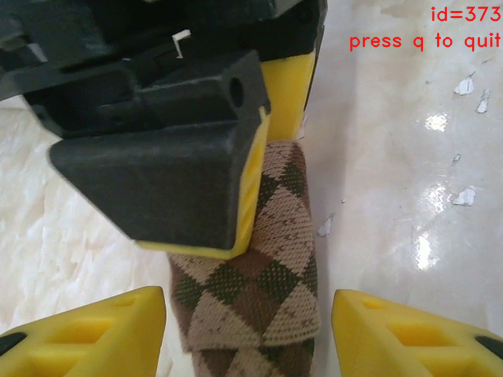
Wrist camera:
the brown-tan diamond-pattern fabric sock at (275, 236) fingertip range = 27 millimeters
